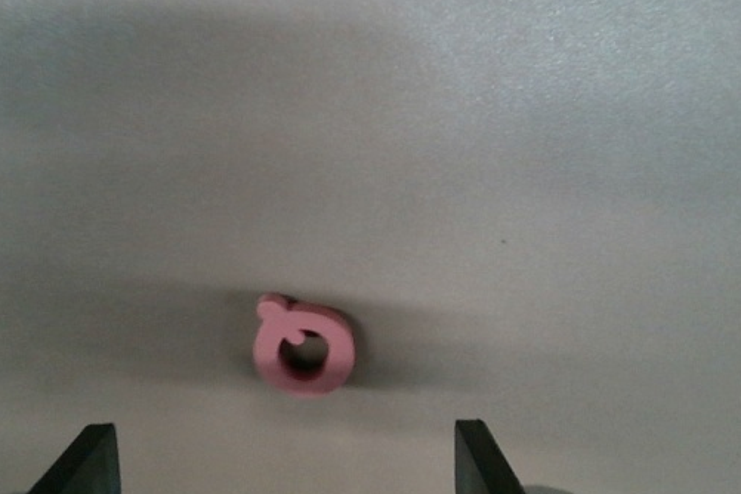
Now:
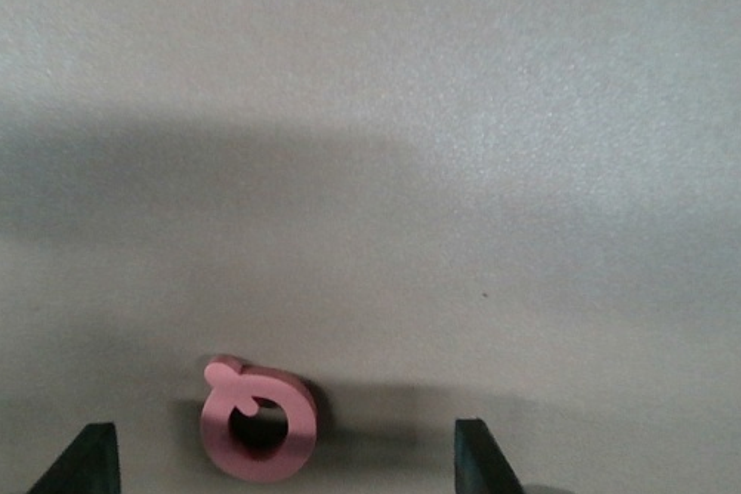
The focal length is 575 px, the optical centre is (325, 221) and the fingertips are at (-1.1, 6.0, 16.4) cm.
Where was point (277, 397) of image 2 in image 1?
[320, 328]
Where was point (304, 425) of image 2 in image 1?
[343, 352]
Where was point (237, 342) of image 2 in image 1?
[275, 268]
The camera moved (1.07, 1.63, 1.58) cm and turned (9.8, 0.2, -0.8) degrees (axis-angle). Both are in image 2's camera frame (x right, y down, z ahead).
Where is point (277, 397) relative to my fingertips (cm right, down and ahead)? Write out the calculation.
Same point in image 1: (320, 328)
Lens distortion: small
Without the rotation = (320, 328) rotated by (-9.8, -0.2, 0.8) degrees = (315, 434)
Shift in x = 315 − 277 = 38 px
Pixels from centre = 315 − 325 = -10 px
Depth = (focal length × move right − pixels from centre × move ahead) ÷ shift = (575 × 1.07 − (-10) × 1.58) ÷ 38 = (615.25 − (-15.8)) ÷ 38 = 631.05 ÷ 38 = 16.6 cm
Right of the camera = (x − centre x) × depth ÷ focal length = (277 − 325) × 16.6 ÷ 575 = -1.4 cm
Down from the camera = (y − centre y) × depth ÷ focal length = (397 − 221) × 16.6 ÷ 575 = 5.1 cm
From the fingertips = (right, down, depth) − fingertips = (-1.4, 5.1, 16.6) − (-1.1, 6.0, 16.4) = (-0.3, -0.9, 0.2) cm
Between the fingers? yes
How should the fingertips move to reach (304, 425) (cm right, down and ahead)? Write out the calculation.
Same point in image 1: (343, 352)
Lens distortion: small
Without the rotation = (343, 352) rotated by (-9.8, -0.2, 0.8) degrees = (339, 461)
Shift in y = 461 − 425 = 36 px
Pixels from centre = 461 − 221 = 240 px
Depth = (focal length × move down − pixels from centre × move ahead) ÷ shift = (575 × 1.63 − 240 × 1.58) ÷ 36 = (937.25 − 379.2) ÷ 36 = 558.05 ÷ 36 = 15.5 cm
Right of the camera = (x − centre x) × depth ÷ focal length = (304 − 325) × 15.5 ÷ 575 = -0.6 cm
Down from the camera = (y − centre y) × depth ÷ focal length = (425 − 221) × 15.5 ÷ 575 = 5.5 cm
From the fingertips = (right, down, depth) − fingertips = (-0.6, 5.5, 15.5) − (-1.1, 6.0, 16.4) = (0.5, -0.5, -0.9) cm
Between the fingers? yes
